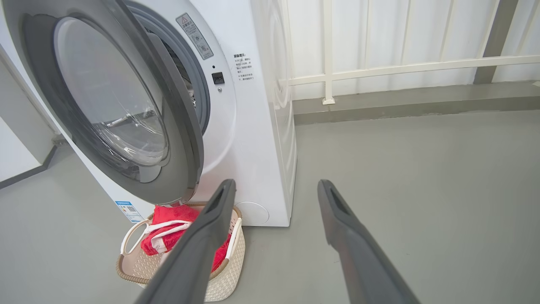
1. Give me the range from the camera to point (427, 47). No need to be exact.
107 centimeters
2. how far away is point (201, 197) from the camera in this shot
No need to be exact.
61 centimeters
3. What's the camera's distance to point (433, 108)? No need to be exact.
107 centimeters
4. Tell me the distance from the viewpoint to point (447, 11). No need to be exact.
98 centimeters
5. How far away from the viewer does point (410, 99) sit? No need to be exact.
114 centimeters
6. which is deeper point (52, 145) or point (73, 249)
point (52, 145)
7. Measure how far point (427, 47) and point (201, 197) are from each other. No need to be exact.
138 centimeters
